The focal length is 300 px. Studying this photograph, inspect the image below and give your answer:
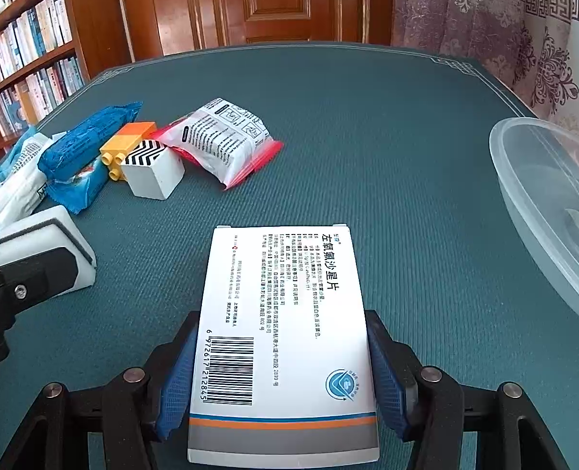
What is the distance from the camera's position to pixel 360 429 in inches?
3.13

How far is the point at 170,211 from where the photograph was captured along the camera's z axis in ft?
0.59

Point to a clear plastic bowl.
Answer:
[570,221]

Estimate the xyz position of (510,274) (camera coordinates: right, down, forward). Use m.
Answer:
(0.126, 0.022, 0.134)

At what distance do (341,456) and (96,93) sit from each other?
22.23 inches

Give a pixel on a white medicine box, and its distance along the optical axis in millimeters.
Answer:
[285, 336], 101 millimeters

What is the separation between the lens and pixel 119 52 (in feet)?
2.33

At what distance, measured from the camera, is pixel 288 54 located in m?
0.39

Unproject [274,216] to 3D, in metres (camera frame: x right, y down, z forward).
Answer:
(-0.009, -0.010, 0.170)

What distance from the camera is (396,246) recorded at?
15.2 cm

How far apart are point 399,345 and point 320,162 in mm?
145

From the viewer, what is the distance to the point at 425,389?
69 millimetres

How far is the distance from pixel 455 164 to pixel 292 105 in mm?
160

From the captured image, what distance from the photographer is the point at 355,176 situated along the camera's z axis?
19.2 centimetres

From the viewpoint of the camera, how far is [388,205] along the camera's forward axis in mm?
173

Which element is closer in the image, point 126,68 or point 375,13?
point 126,68

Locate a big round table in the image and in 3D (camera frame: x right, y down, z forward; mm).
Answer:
(377,115), at (82, -110, 250)

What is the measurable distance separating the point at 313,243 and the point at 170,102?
0.28 metres

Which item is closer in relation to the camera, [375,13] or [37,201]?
[37,201]

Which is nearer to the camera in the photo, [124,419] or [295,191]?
[124,419]
